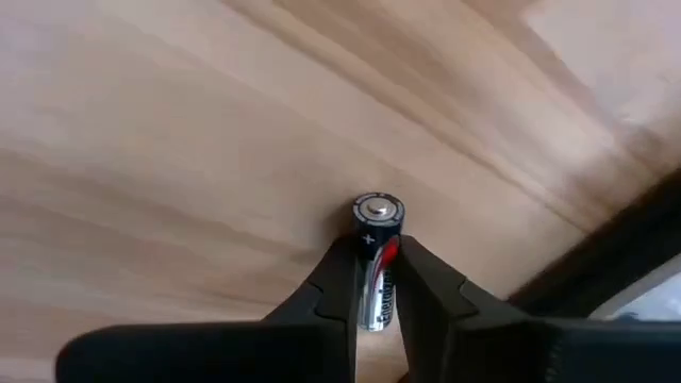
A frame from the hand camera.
1. Could you estimate how far the spot at pixel (448, 351) is from the camera?
6.1cm.
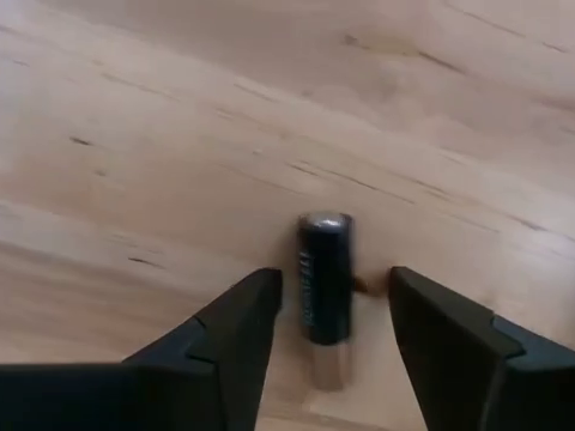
2. Could you estimate how far the spot at pixel (540, 84) is from the camera?
9.2cm.
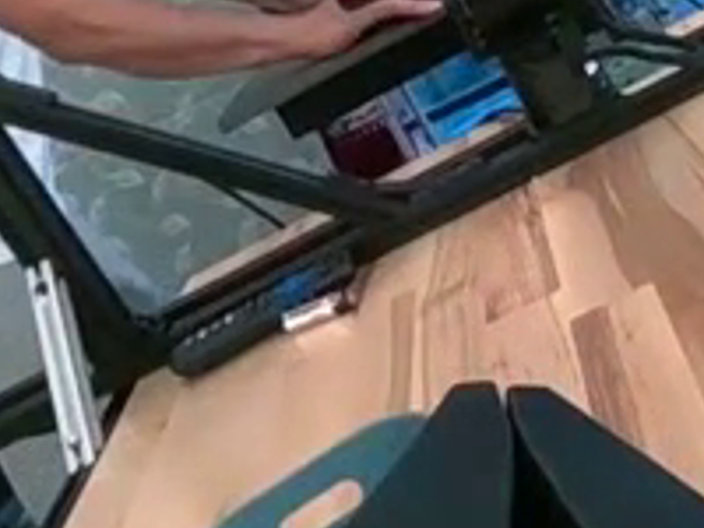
3. Could you estimate how far the spot at pixel (318, 293) is from the camera?
74.4cm.
